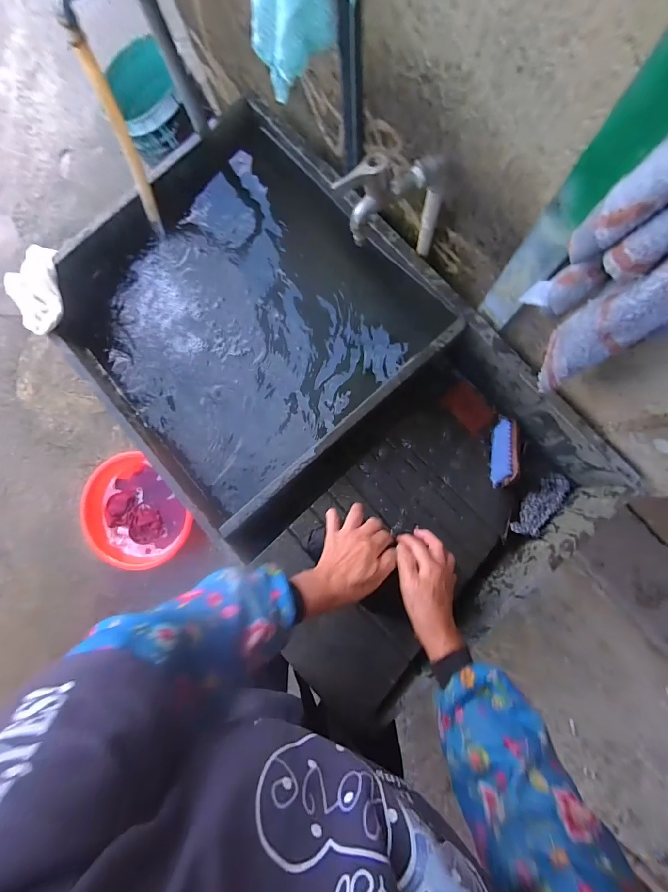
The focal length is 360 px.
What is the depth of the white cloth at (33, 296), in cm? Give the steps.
Endpoints: (29, 245), (40, 336)
Physical size ≈ 15.5 cm
Size in the image = √((40 - 29)² + (336 - 245)²) = 92 px
Distance = focal length · physical size / size in the image = 360 · 15.5 / 92 = 60.7 cm
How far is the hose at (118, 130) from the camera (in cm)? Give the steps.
Endpoints: (75, 32), (164, 232)
Physical size ≈ 33.5 cm
Size in the image = √((164 - 75)² + (232 - 32)²) = 219 px
Distance = focal length · physical size / size in the image = 360 · 33.5 / 219 = 55.1 cm
